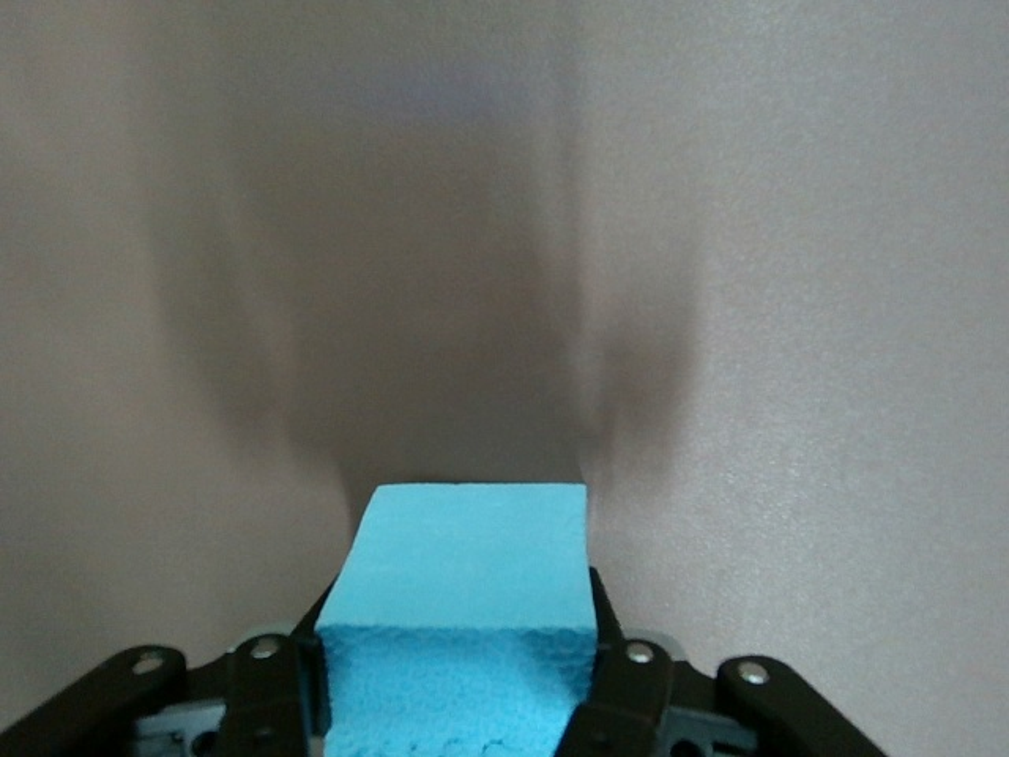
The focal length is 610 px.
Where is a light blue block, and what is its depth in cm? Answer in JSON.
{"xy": [457, 623], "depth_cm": 11.5}
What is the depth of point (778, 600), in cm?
16.7
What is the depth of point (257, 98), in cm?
15.2
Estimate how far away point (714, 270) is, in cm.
14.6
